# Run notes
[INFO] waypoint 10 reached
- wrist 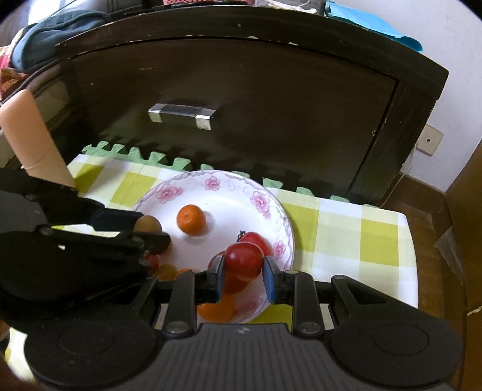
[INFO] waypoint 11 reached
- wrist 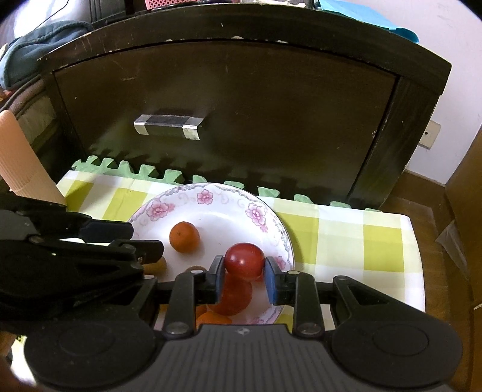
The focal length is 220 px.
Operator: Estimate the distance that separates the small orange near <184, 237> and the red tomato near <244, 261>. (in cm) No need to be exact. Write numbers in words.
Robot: Nine centimetres
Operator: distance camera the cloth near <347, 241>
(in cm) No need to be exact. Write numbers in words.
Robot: Twenty-three centimetres
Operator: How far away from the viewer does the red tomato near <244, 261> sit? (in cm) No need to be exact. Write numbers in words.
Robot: Fourteen centimetres
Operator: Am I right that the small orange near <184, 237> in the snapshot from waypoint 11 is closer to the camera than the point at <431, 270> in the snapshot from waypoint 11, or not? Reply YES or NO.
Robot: YES
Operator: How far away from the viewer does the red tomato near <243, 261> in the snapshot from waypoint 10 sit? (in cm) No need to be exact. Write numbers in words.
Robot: Fourteen centimetres
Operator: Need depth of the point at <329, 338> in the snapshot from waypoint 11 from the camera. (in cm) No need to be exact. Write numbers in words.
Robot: Five centimetres
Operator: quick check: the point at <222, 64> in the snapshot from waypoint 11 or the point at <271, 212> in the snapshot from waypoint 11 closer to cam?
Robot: The point at <222, 64> in the snapshot from waypoint 11
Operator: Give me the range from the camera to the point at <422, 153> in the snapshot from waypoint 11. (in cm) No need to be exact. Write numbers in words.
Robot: Fifty-two centimetres
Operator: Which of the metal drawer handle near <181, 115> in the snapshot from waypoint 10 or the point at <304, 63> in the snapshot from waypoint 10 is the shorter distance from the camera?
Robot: The point at <304, 63> in the snapshot from waypoint 10
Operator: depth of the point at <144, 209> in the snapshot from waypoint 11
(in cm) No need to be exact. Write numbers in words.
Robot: Twenty-four centimetres
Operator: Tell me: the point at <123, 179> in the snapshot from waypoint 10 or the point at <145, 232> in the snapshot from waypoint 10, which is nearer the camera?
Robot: The point at <145, 232> in the snapshot from waypoint 10
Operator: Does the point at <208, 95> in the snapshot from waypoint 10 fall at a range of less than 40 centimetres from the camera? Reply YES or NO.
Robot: YES
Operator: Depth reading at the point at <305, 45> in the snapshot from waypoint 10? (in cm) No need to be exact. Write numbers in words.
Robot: Sixteen centimetres
